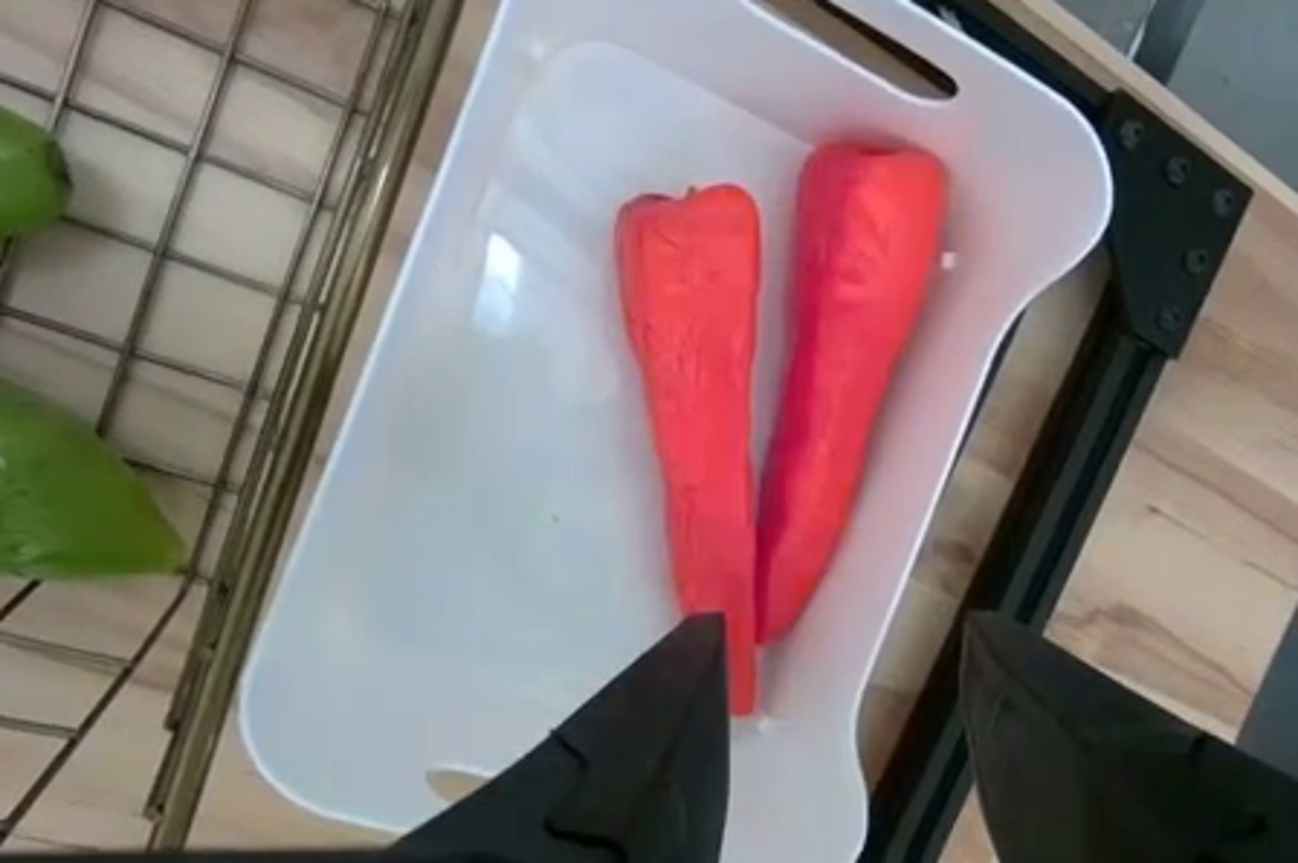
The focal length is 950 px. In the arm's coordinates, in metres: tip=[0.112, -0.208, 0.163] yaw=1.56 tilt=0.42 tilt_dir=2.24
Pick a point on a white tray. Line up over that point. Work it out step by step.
White tray: pixel (546, 577)
Where the gripper would land: (599, 503)
Offset right in the picture ≈ -0.015 m
Offset up in the picture ≈ -0.021 m
Picture right, in the arm's axes = (cos(yaw), sin(yaw)) = (cos(1.56), sin(1.56)) = (0.011, 1.000)
Picture up, in the arm's axes = (-sin(yaw), cos(yaw)) = (-1.000, 0.011)
Move = offset right × picture right + offset up × picture up = -0.015 × (0.011, 1.000) + (-0.021) × (-1.000, 0.011) = (0.021, -0.015) m
New position = tip + move = (0.112, -0.208) + (0.021, -0.015) = (0.133, -0.223) m
Length of the move = √(0.021² + (-0.015)²) = 0.026 m
Lined up before the move (within 0.02 m)? 0.026 ≥ 0.02, so no
